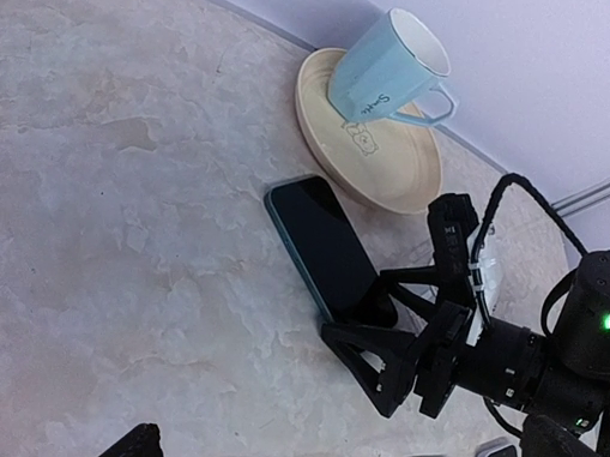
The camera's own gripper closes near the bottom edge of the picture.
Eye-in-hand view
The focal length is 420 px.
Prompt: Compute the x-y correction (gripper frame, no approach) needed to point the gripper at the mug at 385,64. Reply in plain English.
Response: Move 4.3 centimeters to the right and 7.2 centimeters up.

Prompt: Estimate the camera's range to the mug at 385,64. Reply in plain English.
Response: That's 35.3 centimeters.

